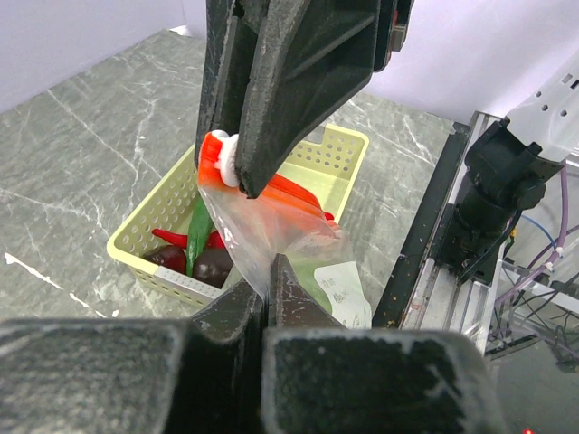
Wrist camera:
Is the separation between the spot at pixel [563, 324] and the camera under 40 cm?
Nope.
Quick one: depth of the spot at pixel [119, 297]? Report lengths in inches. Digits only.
15.9
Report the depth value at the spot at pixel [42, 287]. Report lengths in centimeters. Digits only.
40.8
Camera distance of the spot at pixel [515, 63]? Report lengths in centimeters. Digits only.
59.5
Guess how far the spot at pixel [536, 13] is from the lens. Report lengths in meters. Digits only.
0.538
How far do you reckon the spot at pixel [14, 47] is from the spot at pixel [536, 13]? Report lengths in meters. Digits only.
0.847
